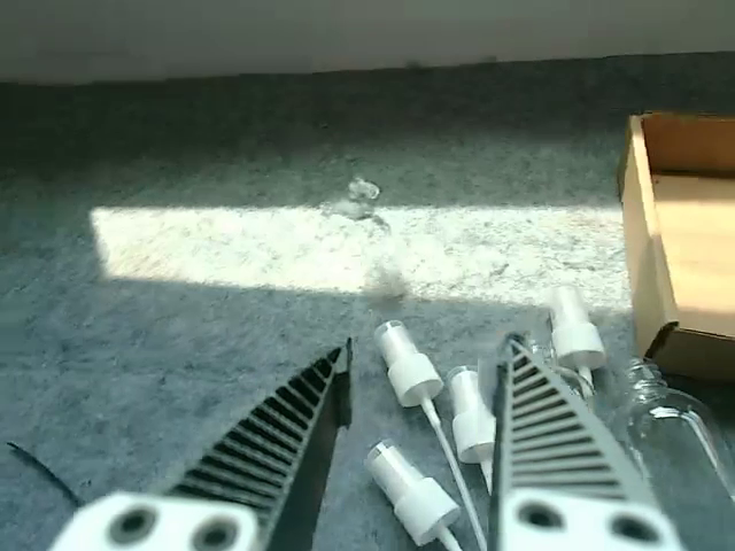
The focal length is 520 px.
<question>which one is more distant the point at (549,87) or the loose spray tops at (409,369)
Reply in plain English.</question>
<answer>The point at (549,87), by depth.</answer>
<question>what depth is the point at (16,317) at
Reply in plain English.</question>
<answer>The camera is 0.309 m from the point at (16,317).</answer>
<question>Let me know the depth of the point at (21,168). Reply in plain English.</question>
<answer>It's roughly 0.394 m from the lens.</answer>
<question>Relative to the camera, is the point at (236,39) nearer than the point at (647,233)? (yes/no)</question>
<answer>No.</answer>
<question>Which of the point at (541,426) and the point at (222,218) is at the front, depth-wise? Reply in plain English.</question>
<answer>The point at (541,426) is the nearer one.</answer>
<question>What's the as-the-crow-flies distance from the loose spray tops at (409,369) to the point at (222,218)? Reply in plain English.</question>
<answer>Roughly 0.171 m.</answer>
